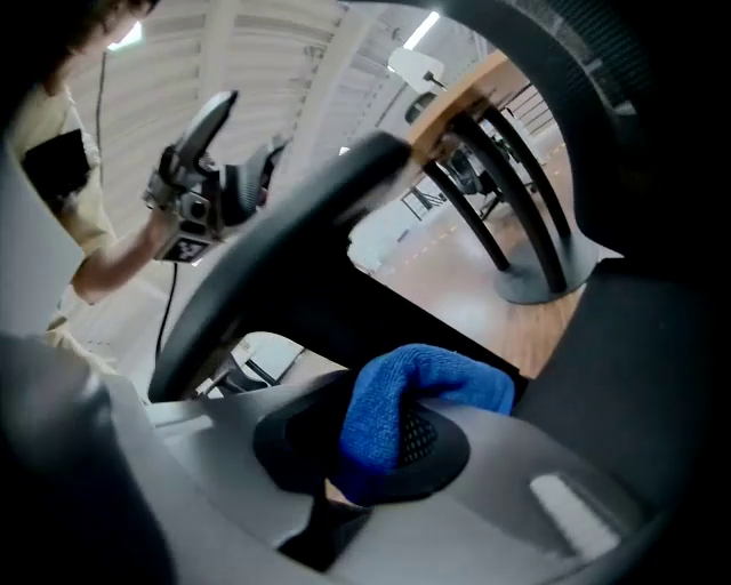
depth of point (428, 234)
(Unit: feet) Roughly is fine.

10 ft

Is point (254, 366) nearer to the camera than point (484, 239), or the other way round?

Point (484, 239)

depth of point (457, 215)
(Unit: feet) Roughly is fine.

8 ft

